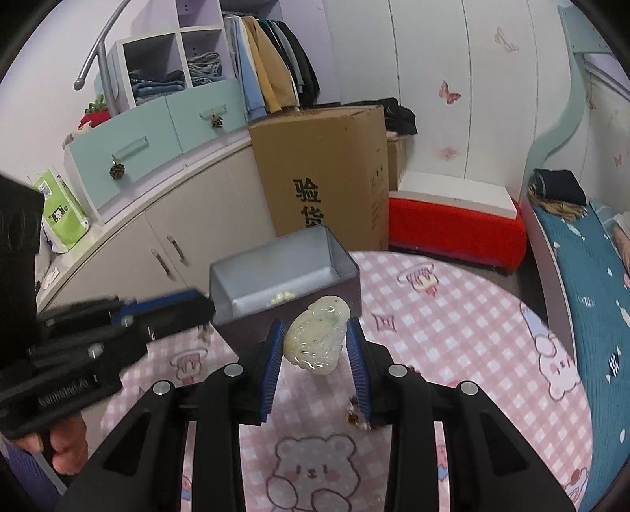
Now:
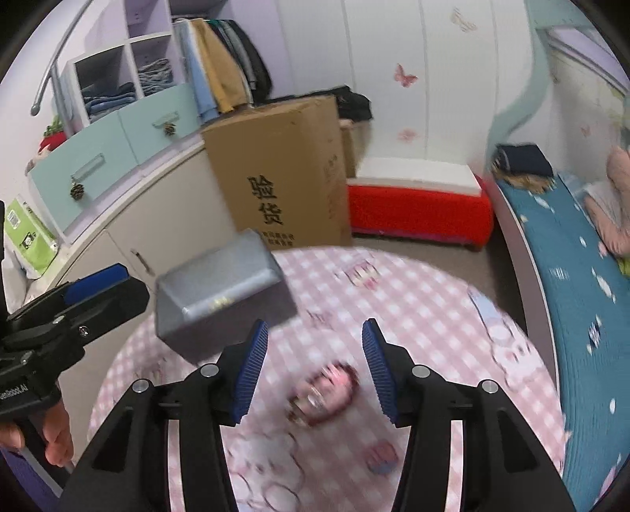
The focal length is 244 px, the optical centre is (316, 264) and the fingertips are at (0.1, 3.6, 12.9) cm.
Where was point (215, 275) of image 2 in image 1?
[275, 268]
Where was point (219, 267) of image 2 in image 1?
[280, 260]
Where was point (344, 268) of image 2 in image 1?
[406, 273]
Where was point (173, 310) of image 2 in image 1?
[224, 300]
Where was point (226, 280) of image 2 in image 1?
[286, 274]
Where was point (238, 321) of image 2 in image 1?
[296, 316]
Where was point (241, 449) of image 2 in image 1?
[292, 453]
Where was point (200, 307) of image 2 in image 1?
[254, 299]
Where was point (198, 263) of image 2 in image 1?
[256, 254]
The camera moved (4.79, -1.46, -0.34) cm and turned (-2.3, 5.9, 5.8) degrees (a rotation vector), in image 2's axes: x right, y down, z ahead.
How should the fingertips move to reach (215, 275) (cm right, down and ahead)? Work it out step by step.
Match in image 1: (275, 268)
Lens distortion: too large to triangulate
Depth ≈ 24.2 cm
Right of the camera ≈ -10.6 cm
Down from the camera ≈ 1.2 cm
Offset = (right, down, depth) - fingertips = (-10.6, 1.2, 24.2) - (0.1, 3.6, 12.9) = (-10.7, -2.4, 11.3) cm
Is that point where the fingertips would close? no
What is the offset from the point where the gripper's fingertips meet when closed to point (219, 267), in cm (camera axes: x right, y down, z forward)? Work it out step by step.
Match in image 1: (280, 260)
Lens distortion: too large to triangulate
Depth ≈ 25.1 cm
Right of the camera ≈ -10.5 cm
Down from the camera ≈ 0.3 cm
Offset = (right, down, depth) - fingertips = (-10.5, 0.3, 25.1) - (0.1, 3.6, 12.9) = (-10.6, -3.3, 12.2) cm
Is that point where the fingertips would close? no
